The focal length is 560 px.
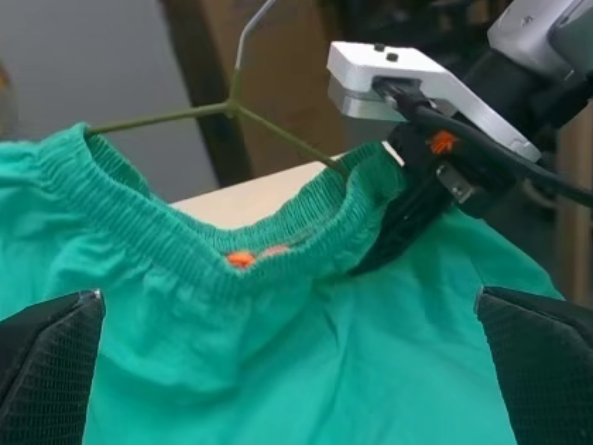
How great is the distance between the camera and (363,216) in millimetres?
290

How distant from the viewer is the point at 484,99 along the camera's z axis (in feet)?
0.903

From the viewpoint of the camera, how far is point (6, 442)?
60 mm

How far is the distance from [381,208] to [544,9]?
0.118 meters

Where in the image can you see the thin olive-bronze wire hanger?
[233, 102]

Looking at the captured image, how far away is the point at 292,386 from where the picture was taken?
0.279 metres

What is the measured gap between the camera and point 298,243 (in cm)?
29.0

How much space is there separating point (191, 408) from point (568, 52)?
9.70 inches

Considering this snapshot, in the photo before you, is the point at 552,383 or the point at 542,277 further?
the point at 542,277

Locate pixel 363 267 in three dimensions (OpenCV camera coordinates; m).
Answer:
(0.036, 0.025, 0.307)

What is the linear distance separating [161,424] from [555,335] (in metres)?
0.223

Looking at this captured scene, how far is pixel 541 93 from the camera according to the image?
10.87 inches

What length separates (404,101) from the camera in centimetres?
25.0

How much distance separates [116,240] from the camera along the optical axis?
25.6 cm

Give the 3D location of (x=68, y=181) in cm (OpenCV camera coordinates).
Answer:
(-10.5, -1.9, 24.7)

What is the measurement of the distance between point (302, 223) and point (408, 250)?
6.2 centimetres

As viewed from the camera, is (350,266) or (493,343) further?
(350,266)

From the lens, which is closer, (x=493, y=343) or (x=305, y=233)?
(x=493, y=343)
